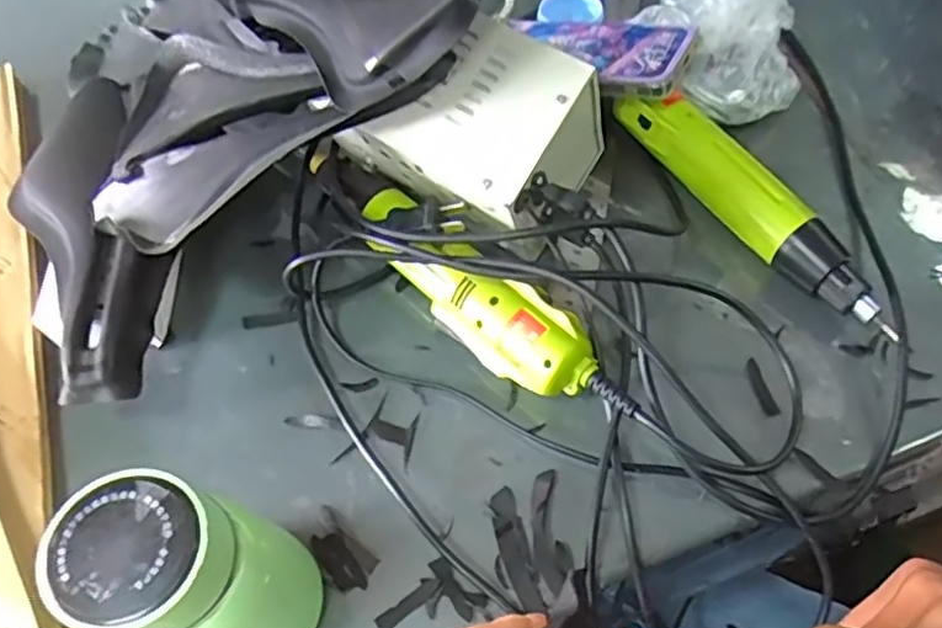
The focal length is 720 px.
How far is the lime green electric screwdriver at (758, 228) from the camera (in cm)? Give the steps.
Opposite edges: (633, 95), (897, 341)
Actual size across the line of sight ≈ 22.9 cm
Size in pixels = √((897 − 633)² + (341 − 95)²) = 361 px
Depth = focal length × actual size / size in pixels = 720 × 22.9 / 361 = 45.7 cm
